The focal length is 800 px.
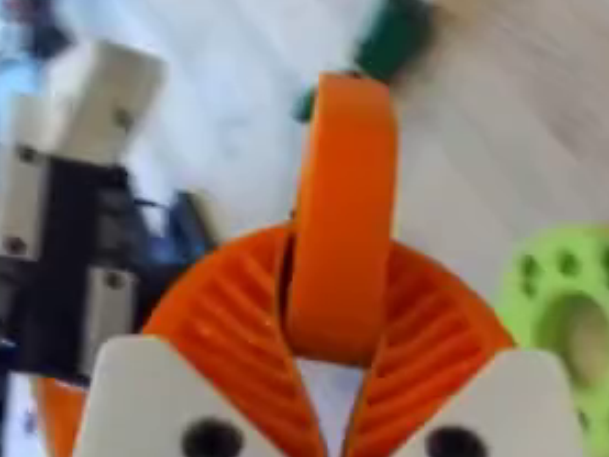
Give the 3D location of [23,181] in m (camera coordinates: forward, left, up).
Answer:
(0.338, 0.118, 0.020)

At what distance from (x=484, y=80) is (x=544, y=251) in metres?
0.099

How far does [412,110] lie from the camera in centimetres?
41.4

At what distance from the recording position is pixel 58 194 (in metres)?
0.343

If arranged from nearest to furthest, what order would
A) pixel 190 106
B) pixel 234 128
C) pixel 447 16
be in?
pixel 447 16 < pixel 234 128 < pixel 190 106

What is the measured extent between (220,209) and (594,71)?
310mm

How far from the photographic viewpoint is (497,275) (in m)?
0.358

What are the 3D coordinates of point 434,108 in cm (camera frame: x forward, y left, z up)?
(40.0, -6.4, 6.0)

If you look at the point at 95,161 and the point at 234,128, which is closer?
the point at 95,161

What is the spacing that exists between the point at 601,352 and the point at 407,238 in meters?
0.128

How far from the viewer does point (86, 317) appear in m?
0.339

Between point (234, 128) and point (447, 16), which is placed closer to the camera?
point (447, 16)

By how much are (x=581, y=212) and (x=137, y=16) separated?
21.11 inches

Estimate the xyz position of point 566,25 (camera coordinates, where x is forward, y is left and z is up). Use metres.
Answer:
(0.338, -0.110, 0.086)

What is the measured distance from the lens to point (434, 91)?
401 millimetres

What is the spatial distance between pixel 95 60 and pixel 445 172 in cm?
17.1

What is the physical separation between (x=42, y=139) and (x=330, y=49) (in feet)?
0.637

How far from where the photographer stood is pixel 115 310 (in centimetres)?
34.1

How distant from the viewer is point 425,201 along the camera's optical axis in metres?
0.401

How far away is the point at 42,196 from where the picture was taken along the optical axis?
341 mm

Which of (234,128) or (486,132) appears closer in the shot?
(486,132)

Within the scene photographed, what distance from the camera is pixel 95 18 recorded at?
85.1 cm

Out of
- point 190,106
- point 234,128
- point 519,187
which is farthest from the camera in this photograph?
point 190,106
